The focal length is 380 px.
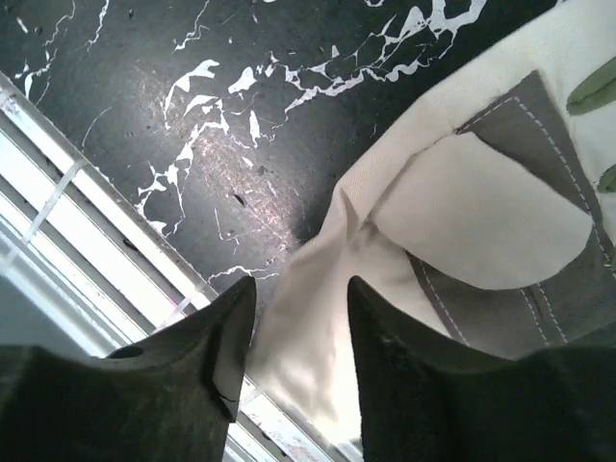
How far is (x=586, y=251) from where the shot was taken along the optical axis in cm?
15.8

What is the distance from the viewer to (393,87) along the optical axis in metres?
0.160

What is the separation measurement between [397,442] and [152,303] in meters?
0.173

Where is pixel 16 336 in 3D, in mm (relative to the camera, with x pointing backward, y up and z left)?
(-237, -64, 185)

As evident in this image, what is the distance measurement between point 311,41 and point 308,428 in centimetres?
20.9

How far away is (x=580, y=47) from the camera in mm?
136

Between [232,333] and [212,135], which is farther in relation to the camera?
[212,135]

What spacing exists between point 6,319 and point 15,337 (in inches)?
0.52

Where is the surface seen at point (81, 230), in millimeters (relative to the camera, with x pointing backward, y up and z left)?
(-206, 3, 125)

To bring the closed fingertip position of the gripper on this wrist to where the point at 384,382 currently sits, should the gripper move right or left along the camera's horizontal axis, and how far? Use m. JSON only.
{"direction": "right", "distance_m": 0.021}

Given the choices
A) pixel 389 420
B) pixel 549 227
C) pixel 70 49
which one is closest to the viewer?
pixel 389 420

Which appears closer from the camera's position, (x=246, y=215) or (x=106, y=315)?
(x=246, y=215)

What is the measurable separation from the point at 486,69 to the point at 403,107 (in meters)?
0.034

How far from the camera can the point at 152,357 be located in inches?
2.73

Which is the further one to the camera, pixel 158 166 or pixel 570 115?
pixel 158 166

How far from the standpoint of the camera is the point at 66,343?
232 millimetres

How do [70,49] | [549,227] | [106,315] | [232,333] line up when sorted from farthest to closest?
[106,315], [70,49], [549,227], [232,333]

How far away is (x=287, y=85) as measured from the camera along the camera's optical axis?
166mm

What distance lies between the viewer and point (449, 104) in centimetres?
15.0

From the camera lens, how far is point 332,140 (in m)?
0.171

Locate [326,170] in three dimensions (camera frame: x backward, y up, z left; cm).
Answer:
(-17.5, 3.0, -0.8)

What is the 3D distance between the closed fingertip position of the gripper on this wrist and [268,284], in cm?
5.3

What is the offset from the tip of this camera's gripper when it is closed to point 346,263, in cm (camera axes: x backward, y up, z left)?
(-2.0, 0.7, -2.0)

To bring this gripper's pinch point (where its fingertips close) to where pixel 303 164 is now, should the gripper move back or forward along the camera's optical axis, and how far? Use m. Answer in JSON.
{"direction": "forward", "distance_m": 0.027}

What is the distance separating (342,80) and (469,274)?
98 millimetres

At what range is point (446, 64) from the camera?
0.154 meters

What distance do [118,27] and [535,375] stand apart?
20.3 cm
